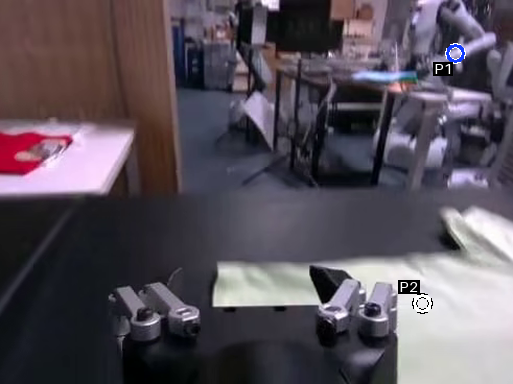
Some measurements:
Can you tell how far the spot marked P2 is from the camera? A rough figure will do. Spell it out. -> forty centimetres
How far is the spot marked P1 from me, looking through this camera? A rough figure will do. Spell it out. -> two hundred forty-three centimetres
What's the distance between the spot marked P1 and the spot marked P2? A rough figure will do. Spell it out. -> two hundred fifty-nine centimetres
